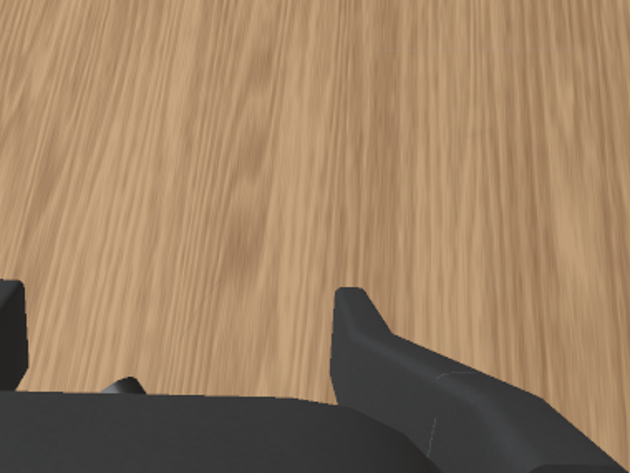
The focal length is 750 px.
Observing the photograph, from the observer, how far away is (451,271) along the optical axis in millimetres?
200

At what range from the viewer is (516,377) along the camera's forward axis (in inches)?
7.35

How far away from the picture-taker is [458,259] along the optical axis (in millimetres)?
201

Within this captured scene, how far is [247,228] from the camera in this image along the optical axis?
0.21 m

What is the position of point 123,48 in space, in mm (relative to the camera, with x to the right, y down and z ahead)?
(-65, -64, 250)

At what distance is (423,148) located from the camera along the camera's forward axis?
21.7cm

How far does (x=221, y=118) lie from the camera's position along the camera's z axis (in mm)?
232

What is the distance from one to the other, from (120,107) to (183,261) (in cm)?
6.2

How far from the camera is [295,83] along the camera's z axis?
0.764 ft

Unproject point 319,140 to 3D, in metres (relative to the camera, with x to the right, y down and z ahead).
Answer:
(0.001, -0.029, 0.223)

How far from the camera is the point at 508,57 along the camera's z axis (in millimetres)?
225

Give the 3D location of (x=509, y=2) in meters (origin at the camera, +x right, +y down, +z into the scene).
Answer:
(0.058, -0.071, 0.233)

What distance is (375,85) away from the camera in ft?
0.75
